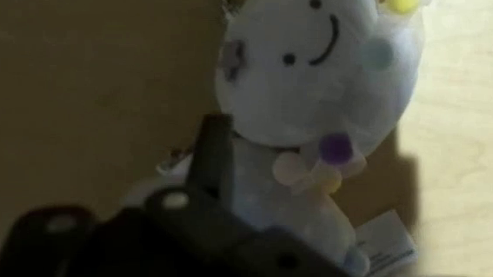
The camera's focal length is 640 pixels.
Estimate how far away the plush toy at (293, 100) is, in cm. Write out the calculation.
True size ≈ 6.0 cm
Endpoints: (215, 81), (394, 126)
Size in the image = √((394 − 215)² + (126 − 81)²) = 185 px
Depth = focal length × true size / size in the image = 640 × 6.0 / 185 = 20.8 cm
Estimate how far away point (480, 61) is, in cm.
26.3
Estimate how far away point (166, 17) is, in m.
0.244
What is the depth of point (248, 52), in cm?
20.1
